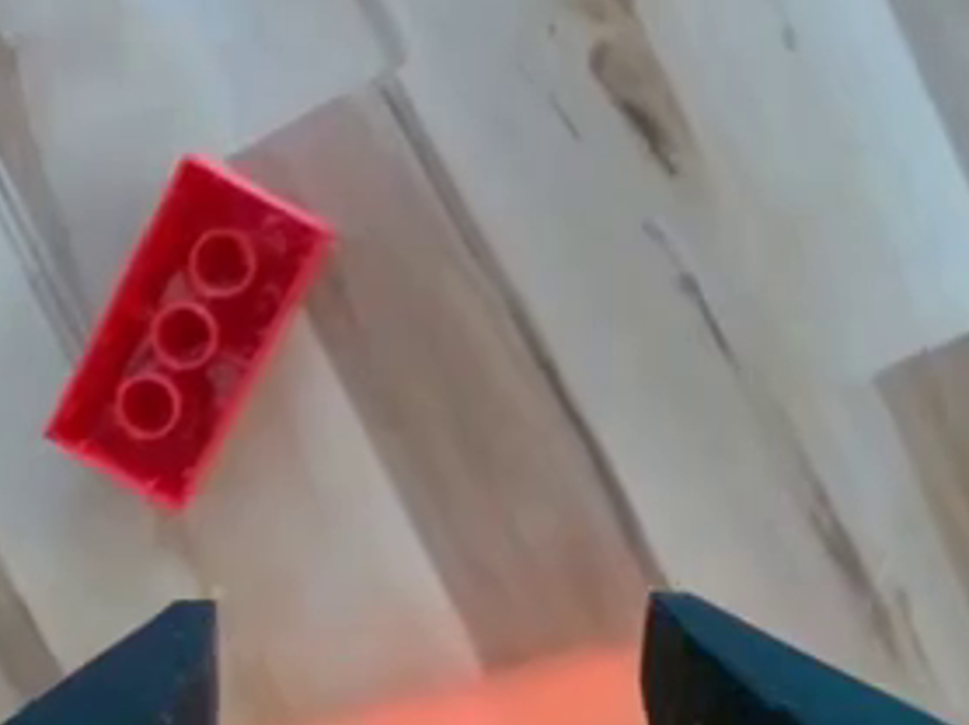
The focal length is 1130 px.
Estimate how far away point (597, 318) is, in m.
0.236
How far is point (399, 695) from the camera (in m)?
0.253
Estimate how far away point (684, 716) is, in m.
0.096
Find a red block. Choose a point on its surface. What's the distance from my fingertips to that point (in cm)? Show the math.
Where the fingertips would meet: at (442, 643), depth: about 10.9 cm
Red block: at (193, 332), depth: about 22.7 cm
Forward = object depth - fingertip depth = 22.7 - 10.9 = 11.8 cm
Right of the fingertips: about -3.8 cm
Down from the fingertips: about -4.2 cm
Total distance = sqrt(forward^2 + right^2 + down^2) = sqrt(11.8^2 + (-3.8)^2 + (-4.2)^2) = 13.1 cm
